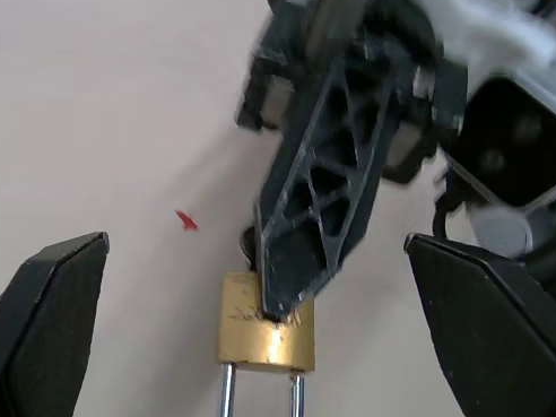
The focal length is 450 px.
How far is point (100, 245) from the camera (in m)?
0.099
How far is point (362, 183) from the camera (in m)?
0.105
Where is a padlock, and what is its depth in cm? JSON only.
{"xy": [259, 344], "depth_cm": 9.8}
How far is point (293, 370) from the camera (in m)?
0.101
